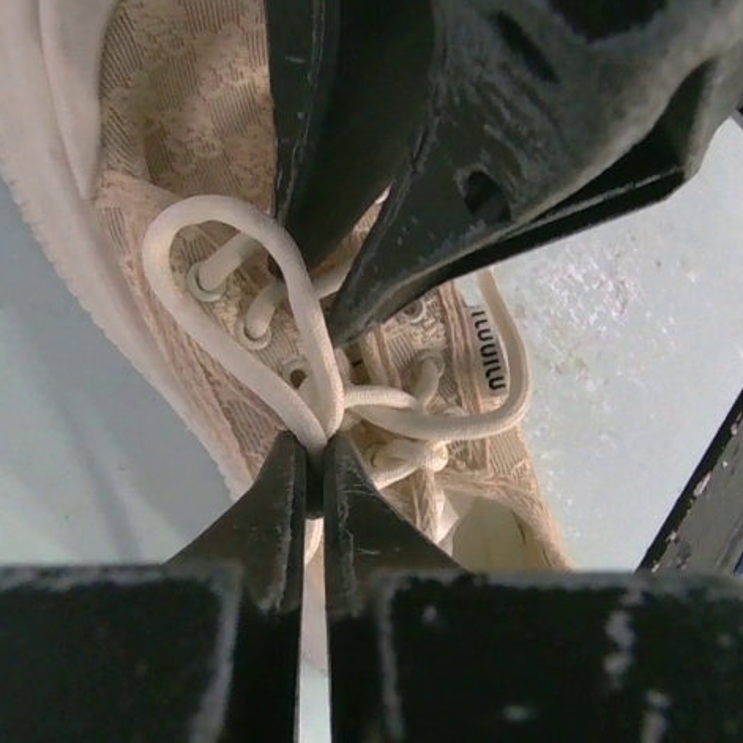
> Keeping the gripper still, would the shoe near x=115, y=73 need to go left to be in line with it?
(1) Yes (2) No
(2) No
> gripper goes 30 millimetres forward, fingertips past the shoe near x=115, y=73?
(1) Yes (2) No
(2) No
